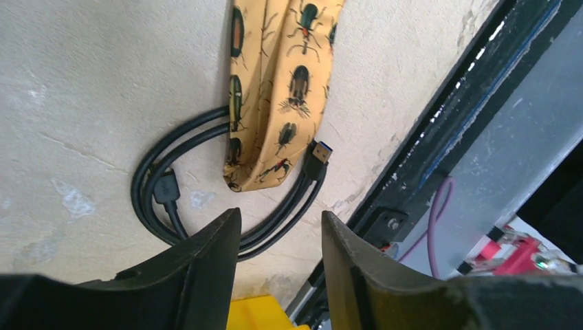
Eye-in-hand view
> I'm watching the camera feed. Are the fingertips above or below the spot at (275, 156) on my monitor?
Below
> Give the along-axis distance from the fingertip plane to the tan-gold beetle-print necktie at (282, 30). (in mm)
80 millimeters
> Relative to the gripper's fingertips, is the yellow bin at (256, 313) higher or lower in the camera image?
Lower
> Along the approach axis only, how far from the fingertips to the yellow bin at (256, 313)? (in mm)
6 millimeters
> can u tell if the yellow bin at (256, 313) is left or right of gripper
Left
